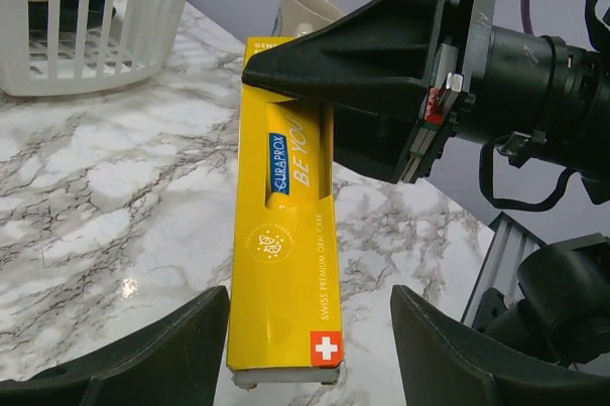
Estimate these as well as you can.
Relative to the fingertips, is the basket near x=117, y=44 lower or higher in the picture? higher
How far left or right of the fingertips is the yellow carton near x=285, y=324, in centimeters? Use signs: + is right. -0.6
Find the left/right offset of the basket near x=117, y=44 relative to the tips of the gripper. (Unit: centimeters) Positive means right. -20.9
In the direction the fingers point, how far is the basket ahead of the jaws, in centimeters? 34.0
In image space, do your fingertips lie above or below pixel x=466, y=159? below
